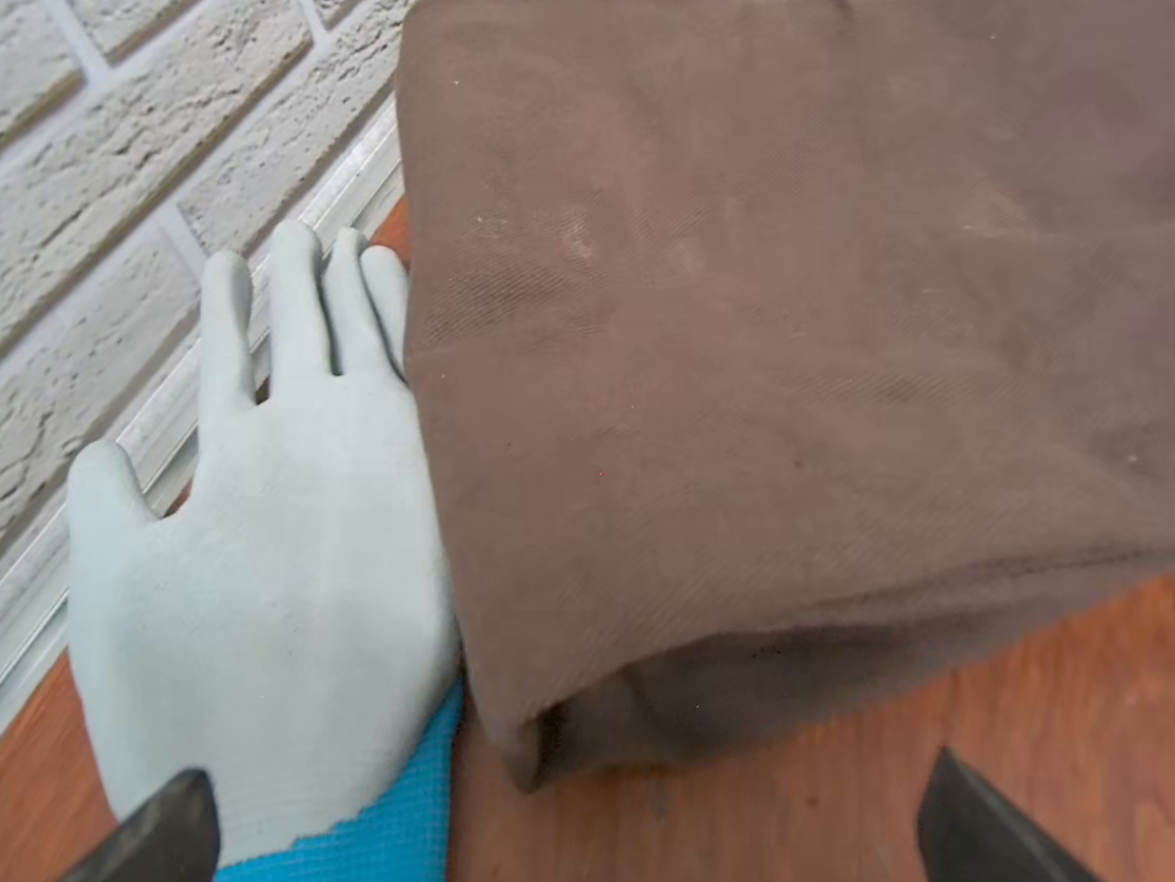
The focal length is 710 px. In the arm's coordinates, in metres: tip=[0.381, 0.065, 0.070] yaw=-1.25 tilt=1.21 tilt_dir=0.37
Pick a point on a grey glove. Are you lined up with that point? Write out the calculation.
Grey glove: pixel (256, 568)
Spot straight below the gripper: (614, 869)
Error right in the image: about -0.082 m
Error up in the image: about 0.057 m
Image right, in the arm's axes = (cos(yaw), sin(yaw)) = (cos(-1.25), sin(-1.25)) = (0.315, -0.949)
Image up, in the arm's axes = (-sin(yaw), cos(yaw)) = (0.949, 0.315)
Move = error right * image right + error up * image up = -0.082 * (0.315, -0.949) + 0.057 * (0.949, 0.315) = (0.028, 0.096) m
Target = tip + move = (0.381, 0.065) + (0.028, 0.096) = (0.409, 0.161) m
Length of the move = sqrt(0.028^2 + 0.096^2) = 0.100 m
Lined up (within 0.02 m)? 0.100 >= 0.02, so no
